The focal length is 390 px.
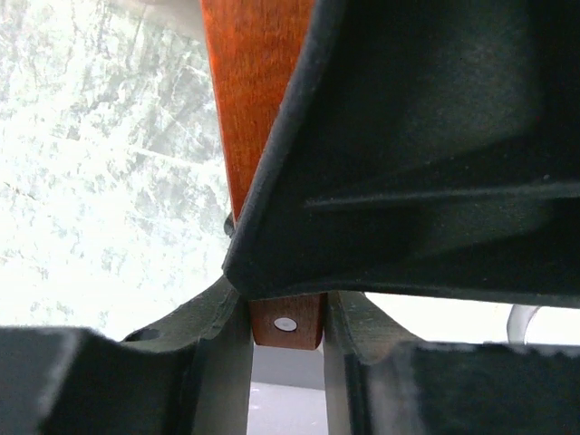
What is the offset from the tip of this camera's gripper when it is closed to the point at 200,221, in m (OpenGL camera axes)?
(-0.065, 0.015, -0.134)

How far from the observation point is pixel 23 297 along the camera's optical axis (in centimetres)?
31.0

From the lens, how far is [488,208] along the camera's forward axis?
2.62 inches

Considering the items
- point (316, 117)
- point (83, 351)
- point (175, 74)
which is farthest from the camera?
point (175, 74)

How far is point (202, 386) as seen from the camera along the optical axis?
61 millimetres

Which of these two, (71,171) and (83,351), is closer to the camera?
(83,351)

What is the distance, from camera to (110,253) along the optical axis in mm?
296

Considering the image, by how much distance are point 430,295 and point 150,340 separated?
0.053 metres

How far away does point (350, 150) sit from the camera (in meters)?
0.064

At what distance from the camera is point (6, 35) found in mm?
302

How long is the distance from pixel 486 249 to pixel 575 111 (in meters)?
0.030

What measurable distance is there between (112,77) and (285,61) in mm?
267

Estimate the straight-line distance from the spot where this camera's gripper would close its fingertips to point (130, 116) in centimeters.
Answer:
20.4

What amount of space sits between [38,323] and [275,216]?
31.1cm

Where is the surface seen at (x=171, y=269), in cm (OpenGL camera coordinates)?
(-8.6, -3.8, -28.9)

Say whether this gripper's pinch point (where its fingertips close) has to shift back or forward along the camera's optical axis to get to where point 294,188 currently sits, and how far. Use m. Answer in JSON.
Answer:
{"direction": "back", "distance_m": 0.078}

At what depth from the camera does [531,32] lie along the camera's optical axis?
0.047m

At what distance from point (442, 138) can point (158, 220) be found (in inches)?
10.20

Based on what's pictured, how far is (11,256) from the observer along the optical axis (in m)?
0.310

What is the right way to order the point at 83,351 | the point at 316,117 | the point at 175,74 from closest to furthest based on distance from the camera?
the point at 83,351 → the point at 316,117 → the point at 175,74

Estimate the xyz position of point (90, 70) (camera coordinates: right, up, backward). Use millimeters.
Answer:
(-146, 108, -292)

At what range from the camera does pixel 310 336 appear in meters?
0.116

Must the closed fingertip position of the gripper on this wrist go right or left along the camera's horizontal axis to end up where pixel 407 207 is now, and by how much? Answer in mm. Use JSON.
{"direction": "right", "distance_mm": 20}

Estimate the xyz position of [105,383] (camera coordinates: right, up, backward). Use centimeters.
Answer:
(-1.8, -1.7, -4.0)

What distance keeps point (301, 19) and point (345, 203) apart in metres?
0.031

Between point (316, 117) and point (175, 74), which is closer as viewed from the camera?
point (316, 117)

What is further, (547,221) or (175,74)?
(175,74)
